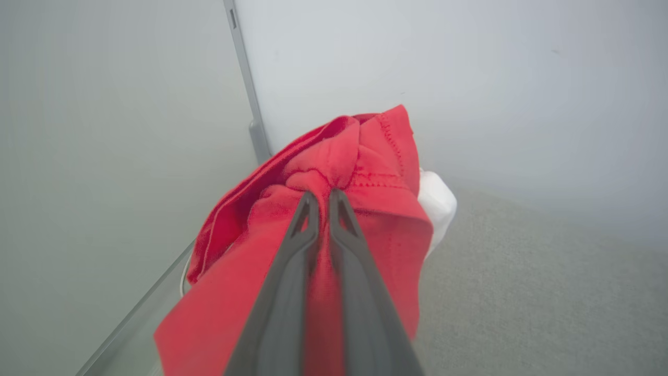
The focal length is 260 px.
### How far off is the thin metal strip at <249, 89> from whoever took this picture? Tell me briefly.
Depth: 27.2 in.

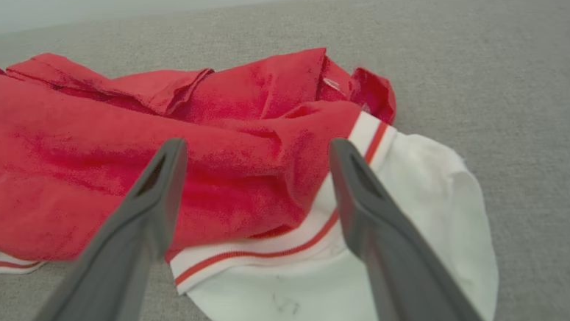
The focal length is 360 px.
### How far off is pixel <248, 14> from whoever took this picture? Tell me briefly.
Depth: 15.0 in.

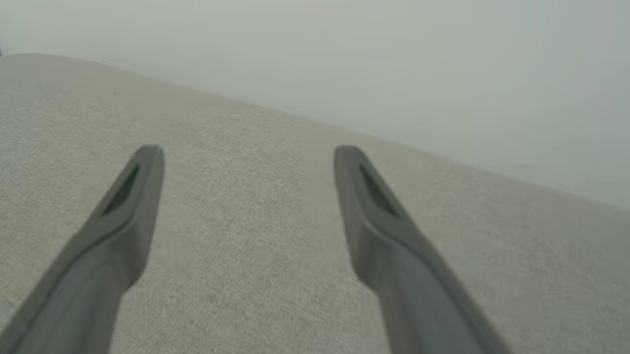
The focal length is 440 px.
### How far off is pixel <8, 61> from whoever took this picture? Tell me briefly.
Depth: 21.9 in.

